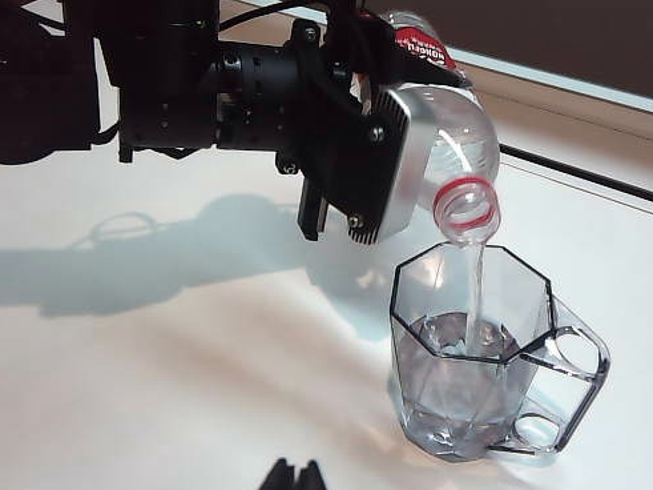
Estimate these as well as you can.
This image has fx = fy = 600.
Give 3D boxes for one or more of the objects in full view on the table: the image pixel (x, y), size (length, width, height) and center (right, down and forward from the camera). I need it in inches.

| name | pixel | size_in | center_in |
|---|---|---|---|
| clear plastic cup | [536, 370] | [5.7, 3.3, 4.0] | [4.2, 2.4, 12.8] |

